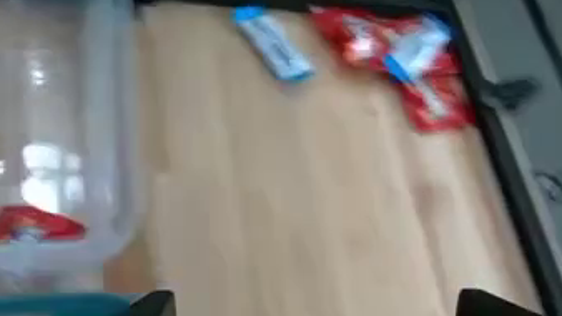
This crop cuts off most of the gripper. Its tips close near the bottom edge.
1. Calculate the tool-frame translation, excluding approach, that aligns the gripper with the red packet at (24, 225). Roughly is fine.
To line the gripper up with the red packet at (24, 225) in its own frame, it should move 18 centimeters left and 8 centimeters down.
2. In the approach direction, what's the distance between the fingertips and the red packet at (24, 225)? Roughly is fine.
In the gripper's forward direction, the gap from the tips to the red packet at (24, 225) measures 25 centimeters.
